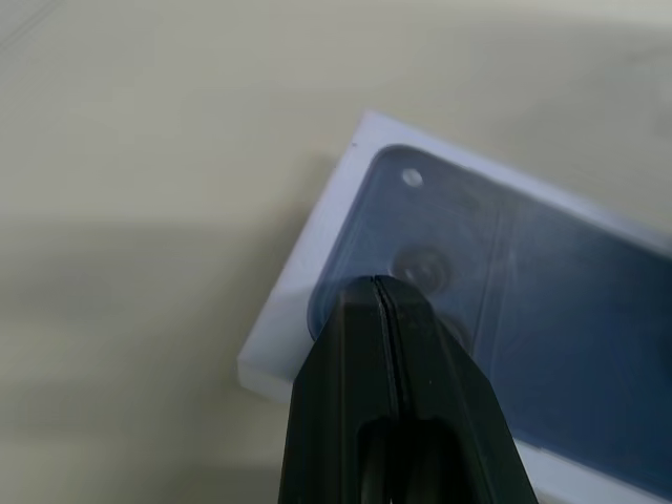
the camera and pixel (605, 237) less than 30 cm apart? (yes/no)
yes
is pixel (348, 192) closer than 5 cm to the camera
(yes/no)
no
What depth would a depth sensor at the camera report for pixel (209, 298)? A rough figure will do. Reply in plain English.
Depth: 12 cm.
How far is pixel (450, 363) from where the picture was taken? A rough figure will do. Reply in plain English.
7 cm or so.
